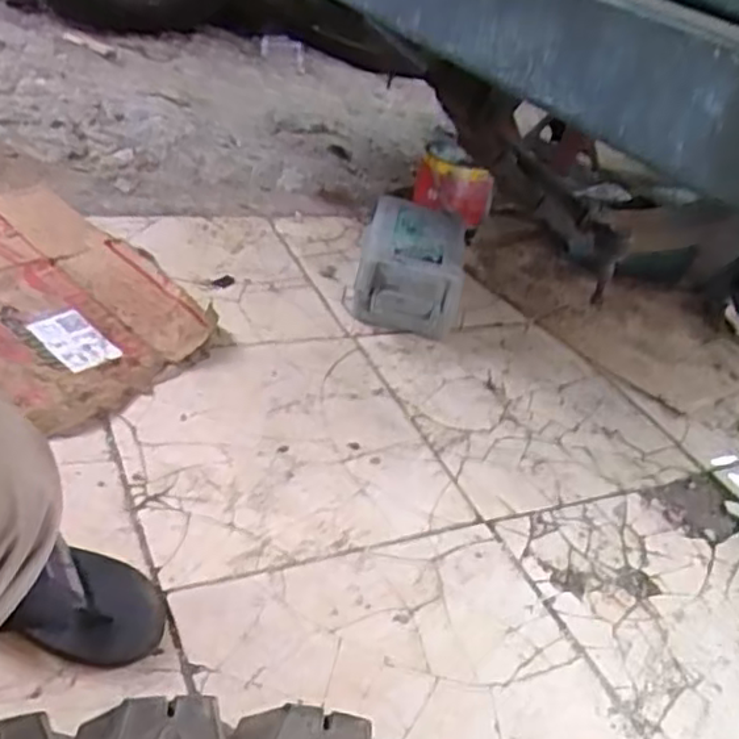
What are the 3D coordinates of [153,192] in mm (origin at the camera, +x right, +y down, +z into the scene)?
(-388, -317, 1412)

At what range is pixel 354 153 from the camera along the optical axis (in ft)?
5.14

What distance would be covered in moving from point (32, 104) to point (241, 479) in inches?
40.45

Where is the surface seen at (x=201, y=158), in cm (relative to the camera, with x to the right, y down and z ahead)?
(-32.0, -40.3, 150.3)

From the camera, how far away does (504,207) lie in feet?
4.82

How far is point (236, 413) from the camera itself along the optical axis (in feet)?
3.28

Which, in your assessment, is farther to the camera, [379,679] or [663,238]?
[663,238]

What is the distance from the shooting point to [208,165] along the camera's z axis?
1484 mm

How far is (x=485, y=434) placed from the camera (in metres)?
1.06

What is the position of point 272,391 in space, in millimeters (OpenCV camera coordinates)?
(-129, 29, 1053)

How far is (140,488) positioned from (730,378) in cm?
87.3

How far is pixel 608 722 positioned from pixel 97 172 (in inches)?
46.90

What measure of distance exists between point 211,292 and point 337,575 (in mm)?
539

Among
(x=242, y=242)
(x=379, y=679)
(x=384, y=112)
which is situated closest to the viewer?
(x=379, y=679)

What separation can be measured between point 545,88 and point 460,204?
83.7cm

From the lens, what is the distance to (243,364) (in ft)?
3.58

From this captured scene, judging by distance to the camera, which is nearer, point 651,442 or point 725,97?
point 725,97

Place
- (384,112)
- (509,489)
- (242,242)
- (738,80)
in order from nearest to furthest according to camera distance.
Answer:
(738,80) < (509,489) < (242,242) < (384,112)

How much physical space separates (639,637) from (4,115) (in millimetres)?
1437

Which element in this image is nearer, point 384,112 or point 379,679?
point 379,679

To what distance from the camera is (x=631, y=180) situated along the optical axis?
156.0cm

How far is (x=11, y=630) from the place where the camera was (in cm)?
69.8

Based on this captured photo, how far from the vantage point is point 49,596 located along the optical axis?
70.2 centimetres
